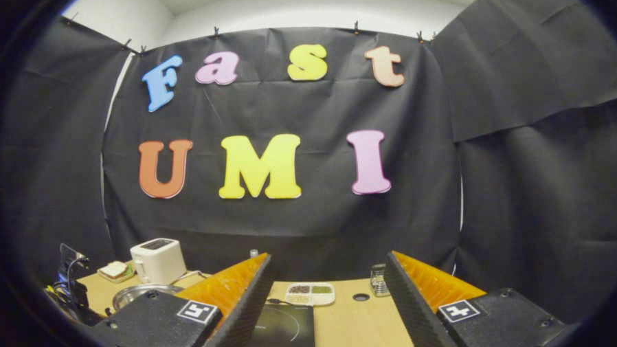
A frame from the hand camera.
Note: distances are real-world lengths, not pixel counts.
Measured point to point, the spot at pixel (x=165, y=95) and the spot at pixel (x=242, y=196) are 84.7 centimeters apart.
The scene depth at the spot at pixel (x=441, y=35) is 84.5 centimeters.
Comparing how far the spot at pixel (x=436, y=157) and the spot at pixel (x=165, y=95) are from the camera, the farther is the spot at pixel (x=165, y=95).
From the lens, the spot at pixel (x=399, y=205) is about 91.9 centimeters away.
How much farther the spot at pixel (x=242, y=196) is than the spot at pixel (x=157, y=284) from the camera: 41.8 centimeters.
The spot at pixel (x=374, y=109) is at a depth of 98.2 centimeters.
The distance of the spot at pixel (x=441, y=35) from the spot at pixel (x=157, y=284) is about 186.2 centimeters.
